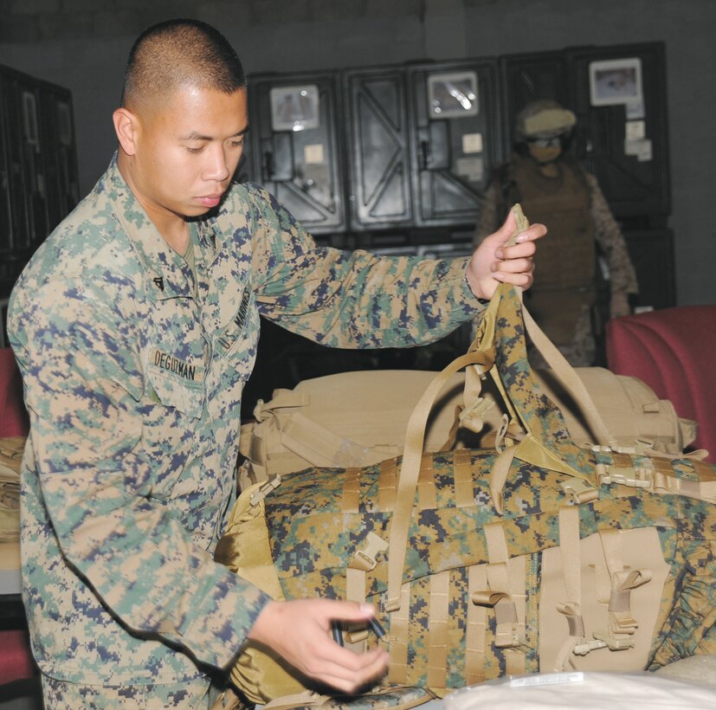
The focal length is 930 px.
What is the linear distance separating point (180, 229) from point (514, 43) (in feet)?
22.8

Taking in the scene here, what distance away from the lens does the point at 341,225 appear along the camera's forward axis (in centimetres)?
722

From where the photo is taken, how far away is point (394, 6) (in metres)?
7.77

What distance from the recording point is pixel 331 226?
722cm

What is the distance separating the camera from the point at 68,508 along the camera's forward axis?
3.43 ft

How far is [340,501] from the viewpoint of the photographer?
136 cm

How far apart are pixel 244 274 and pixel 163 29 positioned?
381 millimetres

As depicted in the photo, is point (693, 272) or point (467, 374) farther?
point (693, 272)

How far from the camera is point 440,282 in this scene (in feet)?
4.98

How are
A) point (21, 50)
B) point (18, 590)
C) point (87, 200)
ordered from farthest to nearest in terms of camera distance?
point (21, 50), point (18, 590), point (87, 200)

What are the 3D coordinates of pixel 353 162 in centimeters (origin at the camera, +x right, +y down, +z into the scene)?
(-3, -146, 709)

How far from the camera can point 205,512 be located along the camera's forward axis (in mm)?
1335

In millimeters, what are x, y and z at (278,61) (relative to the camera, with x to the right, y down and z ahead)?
(-676, -2494, 7926)

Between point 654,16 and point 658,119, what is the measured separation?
4.36ft

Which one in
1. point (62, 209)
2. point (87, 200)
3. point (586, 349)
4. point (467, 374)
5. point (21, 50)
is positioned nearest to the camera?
point (87, 200)

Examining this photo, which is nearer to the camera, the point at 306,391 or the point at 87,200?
the point at 87,200

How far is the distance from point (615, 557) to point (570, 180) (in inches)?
156

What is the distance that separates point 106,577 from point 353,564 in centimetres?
38

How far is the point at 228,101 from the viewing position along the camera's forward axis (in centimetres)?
113

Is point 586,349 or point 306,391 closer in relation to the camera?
point 306,391

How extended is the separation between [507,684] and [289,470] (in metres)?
0.87

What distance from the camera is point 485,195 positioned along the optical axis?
4.72 meters

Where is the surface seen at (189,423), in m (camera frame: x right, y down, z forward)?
(-0.22, 0.09, 1.24)
